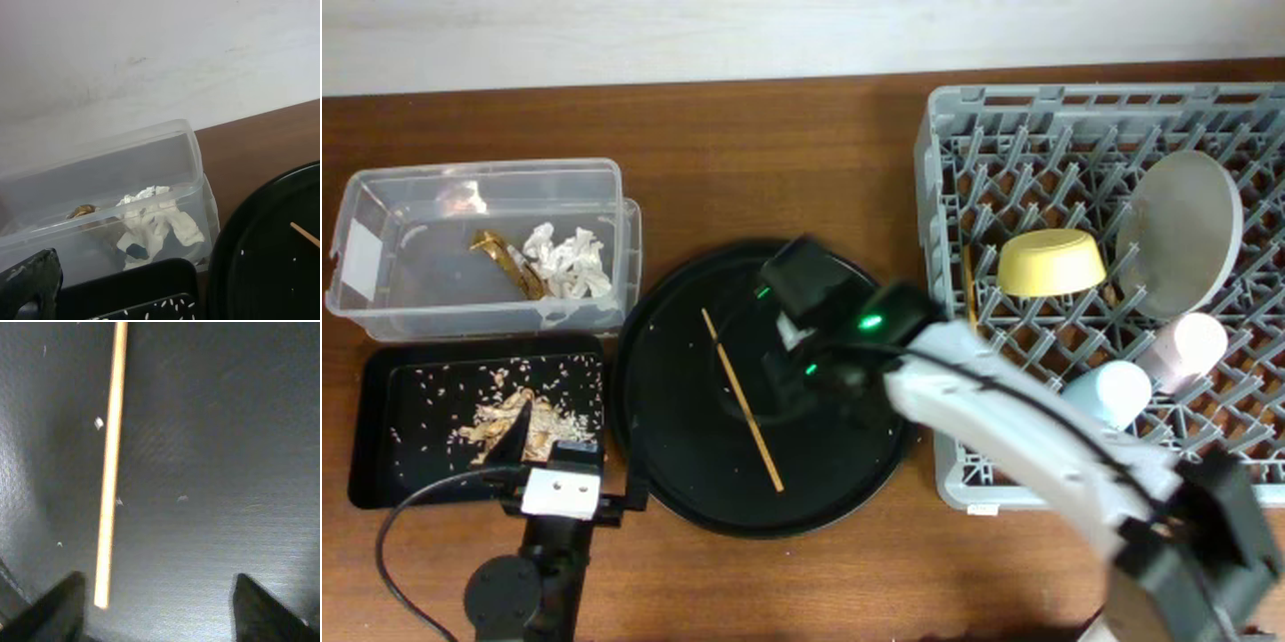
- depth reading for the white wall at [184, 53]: 56 centimetres
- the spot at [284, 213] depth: 33 centimetres
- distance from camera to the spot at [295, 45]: 55 centimetres
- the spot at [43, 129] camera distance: 63 centimetres
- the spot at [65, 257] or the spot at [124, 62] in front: The spot at [65, 257]
